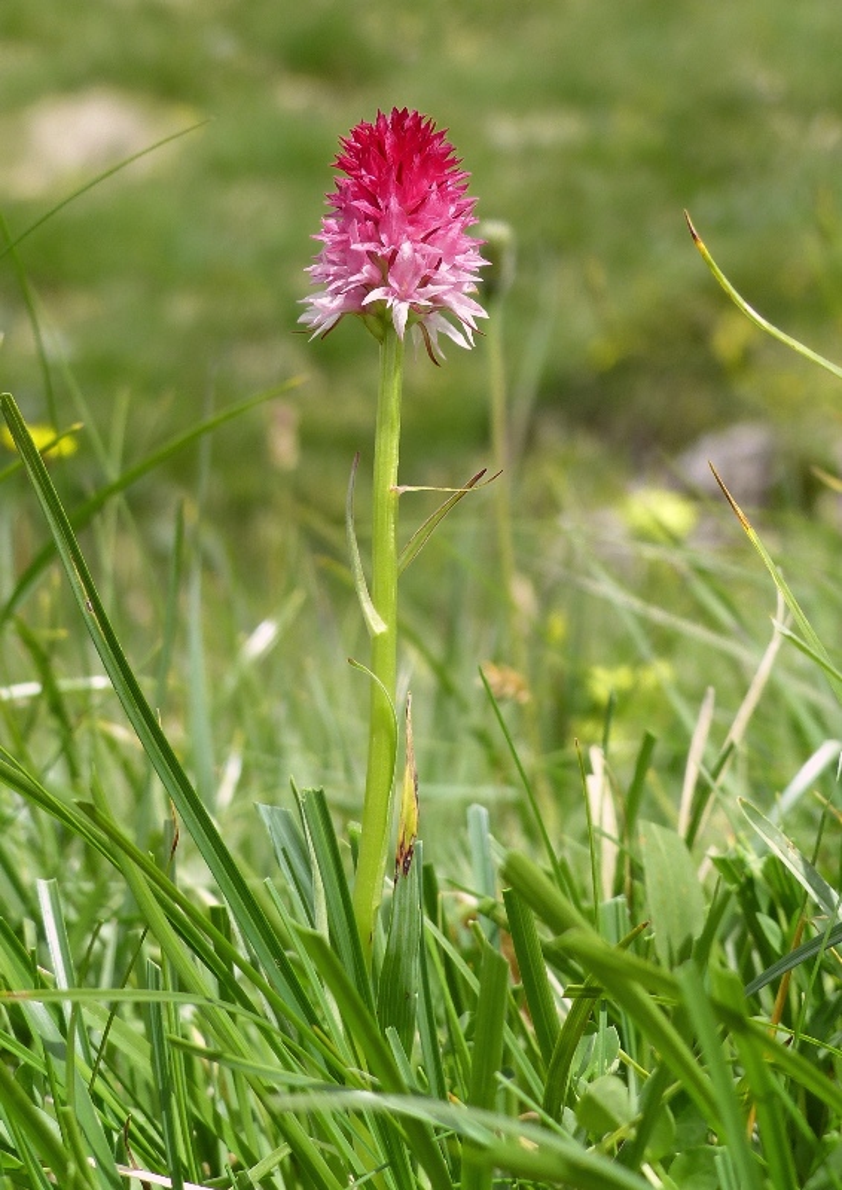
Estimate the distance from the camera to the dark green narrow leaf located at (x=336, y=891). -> approx. 26.6 cm
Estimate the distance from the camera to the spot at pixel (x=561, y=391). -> approx. 165.3 cm
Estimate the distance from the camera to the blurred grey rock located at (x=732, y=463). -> approx. 128.5 cm
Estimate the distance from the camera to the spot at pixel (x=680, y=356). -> approx. 157.2 cm
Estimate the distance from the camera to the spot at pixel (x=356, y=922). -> approx. 26.7 cm
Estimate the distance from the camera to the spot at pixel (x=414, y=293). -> approx. 26.4 cm
